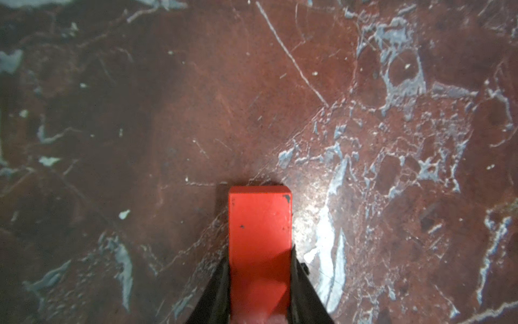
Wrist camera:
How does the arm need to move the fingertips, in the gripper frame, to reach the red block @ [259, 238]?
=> Right: 0.0cm, up: 2.2cm, back: 0.4cm.
